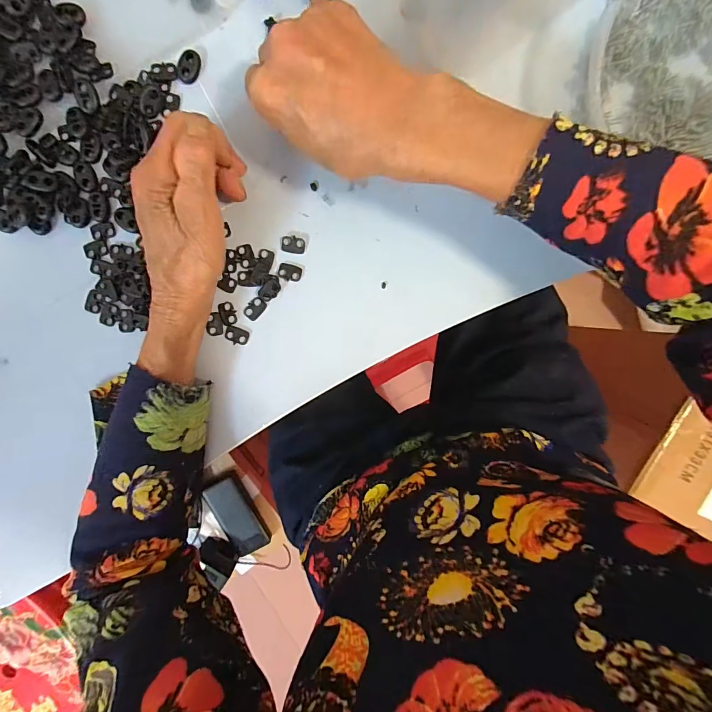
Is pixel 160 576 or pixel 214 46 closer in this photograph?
pixel 160 576

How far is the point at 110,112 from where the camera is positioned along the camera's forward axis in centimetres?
28.1

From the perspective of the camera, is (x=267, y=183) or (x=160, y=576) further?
(x=267, y=183)

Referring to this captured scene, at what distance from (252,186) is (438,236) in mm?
149

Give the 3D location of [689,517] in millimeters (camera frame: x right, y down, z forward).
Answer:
(452, 223, 552)

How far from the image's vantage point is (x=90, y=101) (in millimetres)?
275

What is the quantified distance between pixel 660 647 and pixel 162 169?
0.355 meters

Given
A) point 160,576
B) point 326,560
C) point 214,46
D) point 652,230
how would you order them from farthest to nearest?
1. point 326,560
2. point 214,46
3. point 160,576
4. point 652,230

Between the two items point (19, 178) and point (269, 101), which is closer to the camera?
point (269, 101)

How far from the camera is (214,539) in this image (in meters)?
0.765

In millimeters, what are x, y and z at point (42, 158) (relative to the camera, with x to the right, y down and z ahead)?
(-234, -146, 280)

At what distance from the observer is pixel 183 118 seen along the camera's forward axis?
22.7 cm

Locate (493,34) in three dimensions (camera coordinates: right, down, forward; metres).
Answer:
(0.095, -0.227, 0.290)

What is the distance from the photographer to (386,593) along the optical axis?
25.2 cm

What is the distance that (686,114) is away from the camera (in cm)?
29.8

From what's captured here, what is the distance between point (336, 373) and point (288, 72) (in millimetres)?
199

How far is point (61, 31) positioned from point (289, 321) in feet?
0.839

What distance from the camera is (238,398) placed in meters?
0.312

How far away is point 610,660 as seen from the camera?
0.600 ft

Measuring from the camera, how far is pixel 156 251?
0.782ft

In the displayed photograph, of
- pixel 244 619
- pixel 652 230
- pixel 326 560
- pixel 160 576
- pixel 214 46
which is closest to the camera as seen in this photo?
pixel 652 230

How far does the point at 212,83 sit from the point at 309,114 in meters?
0.133

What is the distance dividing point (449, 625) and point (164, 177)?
0.305 meters
